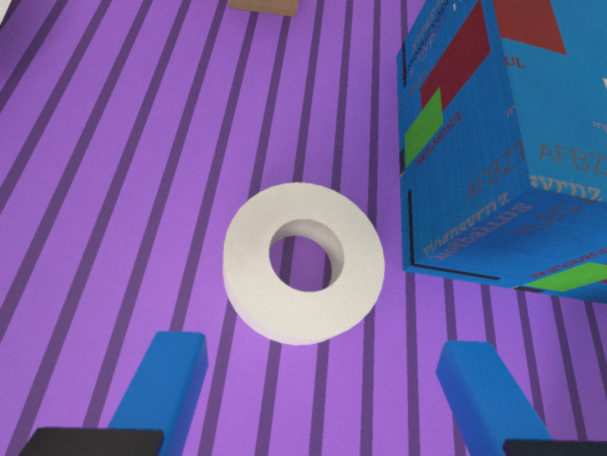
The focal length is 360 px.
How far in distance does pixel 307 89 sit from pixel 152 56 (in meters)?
0.087

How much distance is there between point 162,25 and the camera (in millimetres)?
209

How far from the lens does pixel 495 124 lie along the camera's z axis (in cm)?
12.4

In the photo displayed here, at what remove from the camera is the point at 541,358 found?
174 mm

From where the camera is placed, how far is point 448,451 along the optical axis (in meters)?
0.148

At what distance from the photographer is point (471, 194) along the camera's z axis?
0.131m

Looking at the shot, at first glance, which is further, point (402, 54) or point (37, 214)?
point (402, 54)

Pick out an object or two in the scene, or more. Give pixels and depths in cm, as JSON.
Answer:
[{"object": "box", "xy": [505, 144], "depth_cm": 11.7}]

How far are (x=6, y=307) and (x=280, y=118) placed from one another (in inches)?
5.81

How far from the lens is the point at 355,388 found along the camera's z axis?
0.494 feet

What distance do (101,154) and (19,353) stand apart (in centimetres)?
8.8

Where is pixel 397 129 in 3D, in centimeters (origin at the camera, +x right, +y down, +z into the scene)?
(5.6, -5.8, 21.4)

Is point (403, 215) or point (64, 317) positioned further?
point (403, 215)

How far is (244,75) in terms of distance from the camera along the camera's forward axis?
206 mm

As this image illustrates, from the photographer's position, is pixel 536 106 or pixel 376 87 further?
pixel 376 87

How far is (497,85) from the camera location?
5.01 inches

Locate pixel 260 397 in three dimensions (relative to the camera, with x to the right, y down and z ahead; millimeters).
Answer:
(-17, 66, 142)

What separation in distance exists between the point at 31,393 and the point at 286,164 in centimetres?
13.9
